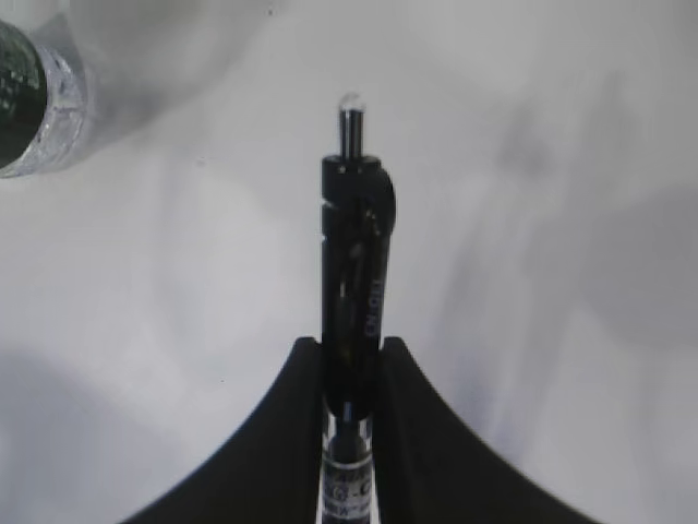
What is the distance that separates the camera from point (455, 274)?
8.72 inches

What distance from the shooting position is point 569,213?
21.6cm

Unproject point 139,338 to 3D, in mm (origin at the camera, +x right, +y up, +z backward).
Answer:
(-94, -43, -238)

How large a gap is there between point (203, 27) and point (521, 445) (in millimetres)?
221

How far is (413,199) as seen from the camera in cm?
22.3

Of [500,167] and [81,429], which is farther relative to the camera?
[81,429]

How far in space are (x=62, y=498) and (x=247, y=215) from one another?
0.506 ft

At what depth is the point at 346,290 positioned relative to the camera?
3.95 inches

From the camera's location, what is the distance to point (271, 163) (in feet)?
0.756

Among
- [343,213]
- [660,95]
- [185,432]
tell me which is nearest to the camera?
[343,213]

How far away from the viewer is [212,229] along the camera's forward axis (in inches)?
9.21

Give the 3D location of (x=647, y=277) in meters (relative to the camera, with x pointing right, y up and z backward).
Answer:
(0.117, -0.014, -0.213)

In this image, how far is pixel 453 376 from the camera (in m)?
0.222

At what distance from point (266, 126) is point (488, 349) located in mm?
132

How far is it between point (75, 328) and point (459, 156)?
18.5 centimetres

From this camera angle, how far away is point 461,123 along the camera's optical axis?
22.0 centimetres

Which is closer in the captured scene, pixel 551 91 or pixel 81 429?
pixel 551 91

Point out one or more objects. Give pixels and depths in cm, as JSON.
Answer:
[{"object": "pen", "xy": [354, 294], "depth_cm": 10.0}]
